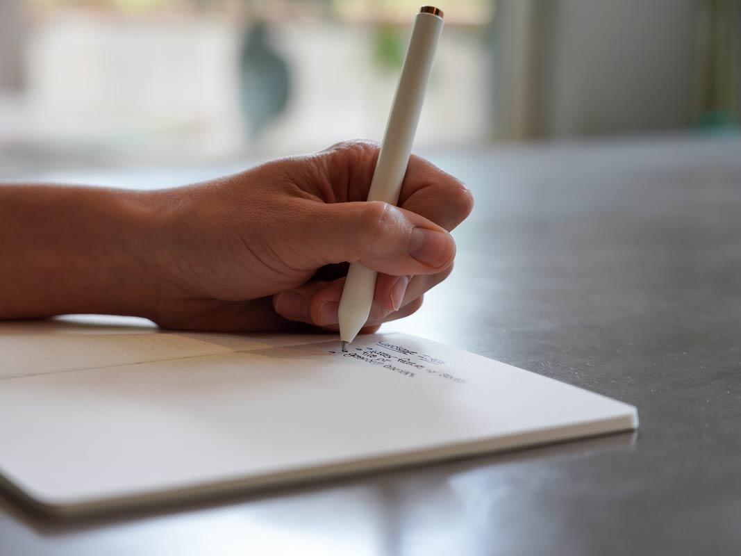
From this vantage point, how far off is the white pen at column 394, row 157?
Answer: About 58.8 centimetres.
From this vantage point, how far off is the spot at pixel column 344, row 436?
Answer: About 46.7 centimetres.
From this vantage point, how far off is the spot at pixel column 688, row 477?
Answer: About 44.9 centimetres.
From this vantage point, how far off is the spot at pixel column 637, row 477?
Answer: About 44.8 centimetres.
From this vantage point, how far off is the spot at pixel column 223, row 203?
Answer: About 60.1 centimetres.
